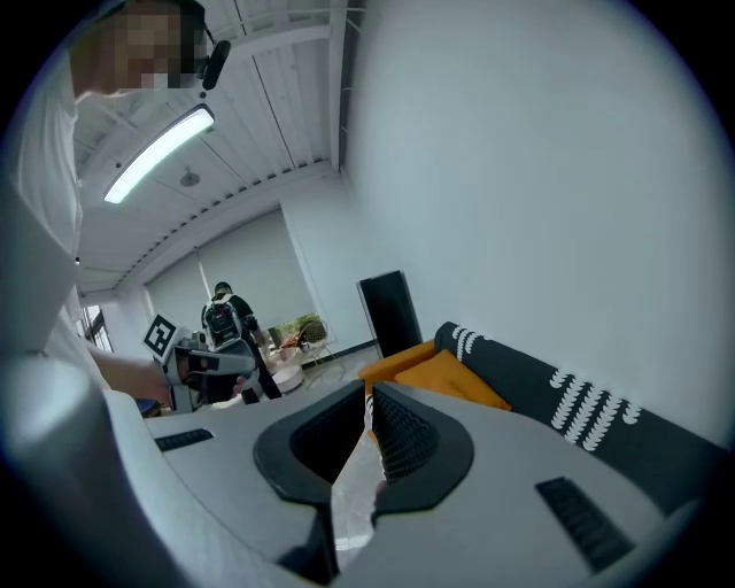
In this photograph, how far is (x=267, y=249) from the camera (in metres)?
2.174

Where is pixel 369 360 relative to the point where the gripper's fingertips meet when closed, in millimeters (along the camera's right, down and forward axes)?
(10, 615, 1972)

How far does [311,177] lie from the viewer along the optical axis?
194.7 cm

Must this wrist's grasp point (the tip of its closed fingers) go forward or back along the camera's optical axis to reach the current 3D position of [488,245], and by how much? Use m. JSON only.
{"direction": "forward", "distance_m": 0.470}

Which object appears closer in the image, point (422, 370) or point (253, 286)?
point (422, 370)

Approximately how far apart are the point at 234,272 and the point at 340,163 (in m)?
2.141

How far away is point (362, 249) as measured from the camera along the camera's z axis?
2.191 meters

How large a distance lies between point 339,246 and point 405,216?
123.4 centimetres

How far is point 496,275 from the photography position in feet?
1.922

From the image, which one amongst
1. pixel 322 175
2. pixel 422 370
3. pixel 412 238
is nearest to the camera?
pixel 422 370

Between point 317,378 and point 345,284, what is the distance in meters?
1.231

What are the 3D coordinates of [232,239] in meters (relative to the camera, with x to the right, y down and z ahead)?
(-2.028, -0.989, 2.095)

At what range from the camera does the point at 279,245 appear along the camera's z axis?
2.186m

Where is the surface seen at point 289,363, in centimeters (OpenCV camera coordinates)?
(-101.8, 74.4, 206.4)

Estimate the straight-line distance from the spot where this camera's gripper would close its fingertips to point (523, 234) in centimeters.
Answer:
64.3

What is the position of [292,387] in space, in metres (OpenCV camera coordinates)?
(-0.886, 0.945, 1.802)

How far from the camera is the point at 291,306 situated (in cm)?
230.4

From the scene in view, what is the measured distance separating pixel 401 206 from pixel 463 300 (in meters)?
0.787

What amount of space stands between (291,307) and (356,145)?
2124 mm

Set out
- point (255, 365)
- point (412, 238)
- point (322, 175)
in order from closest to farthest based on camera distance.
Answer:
1. point (255, 365)
2. point (412, 238)
3. point (322, 175)

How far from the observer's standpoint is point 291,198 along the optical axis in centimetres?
200.9

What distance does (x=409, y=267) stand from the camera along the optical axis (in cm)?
136.5

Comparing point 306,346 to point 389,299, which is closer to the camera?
point 389,299

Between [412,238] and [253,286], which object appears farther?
[253,286]

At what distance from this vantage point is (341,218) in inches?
83.45

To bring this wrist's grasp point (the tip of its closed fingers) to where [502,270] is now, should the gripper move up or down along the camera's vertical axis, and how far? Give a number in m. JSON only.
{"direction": "up", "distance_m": 0.187}

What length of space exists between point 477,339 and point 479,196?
2.008ft
